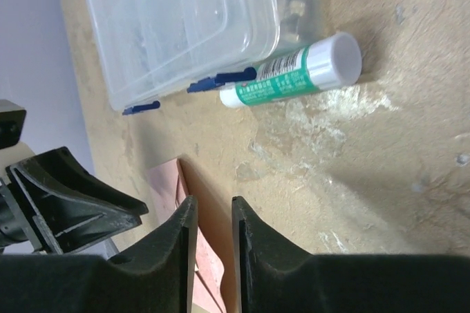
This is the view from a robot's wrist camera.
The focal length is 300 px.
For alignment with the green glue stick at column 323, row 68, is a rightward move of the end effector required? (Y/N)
Y
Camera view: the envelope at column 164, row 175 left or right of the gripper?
Left
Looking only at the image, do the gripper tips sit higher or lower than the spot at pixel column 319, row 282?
Higher
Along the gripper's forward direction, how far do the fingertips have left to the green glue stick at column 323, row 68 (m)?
About 0.021m
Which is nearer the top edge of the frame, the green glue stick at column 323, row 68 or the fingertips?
The green glue stick at column 323, row 68
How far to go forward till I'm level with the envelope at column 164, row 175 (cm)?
About 13.5cm
